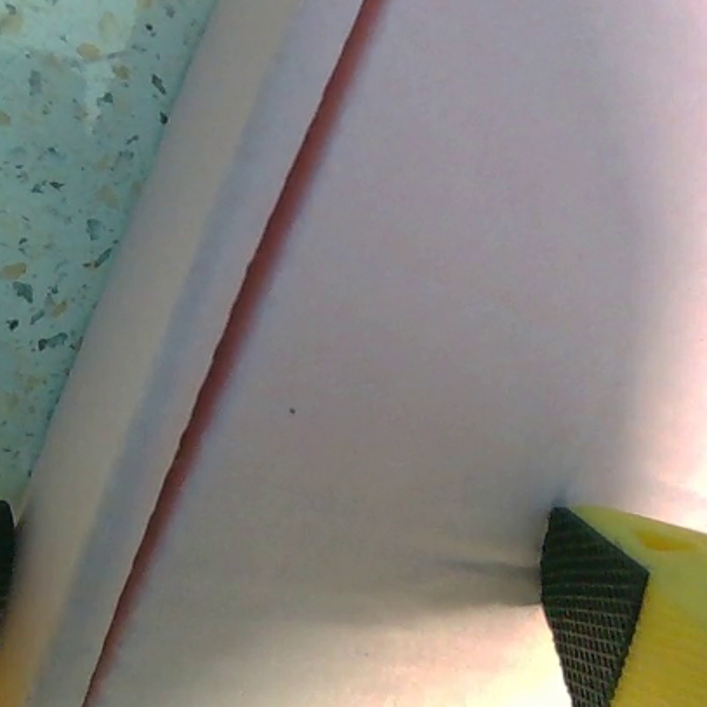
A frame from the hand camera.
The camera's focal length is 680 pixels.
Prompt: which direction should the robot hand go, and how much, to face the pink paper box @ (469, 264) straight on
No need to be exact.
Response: Jog 21 millimetres to the right and 41 millimetres up.

